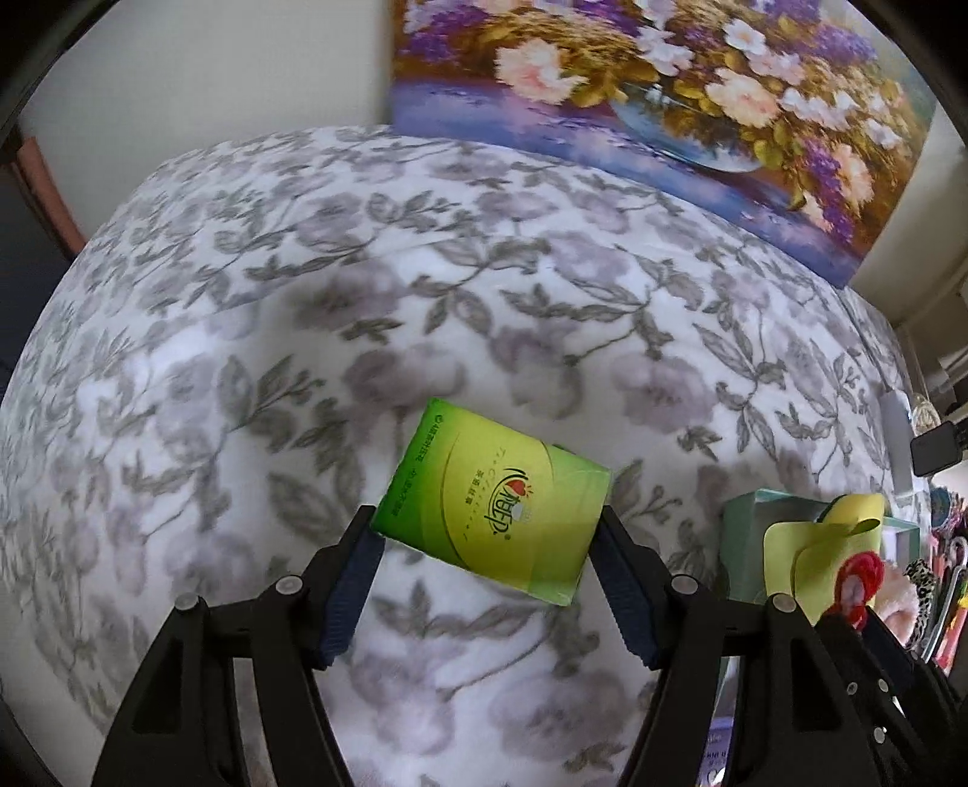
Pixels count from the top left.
the green tissue pack @ (492, 501) grip opening: 4.3 cm
object length the green tissue pack @ (492, 501): 6.2 cm
farther from lens, the green tissue pack @ (492, 501) or the flowered blanket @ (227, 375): the flowered blanket
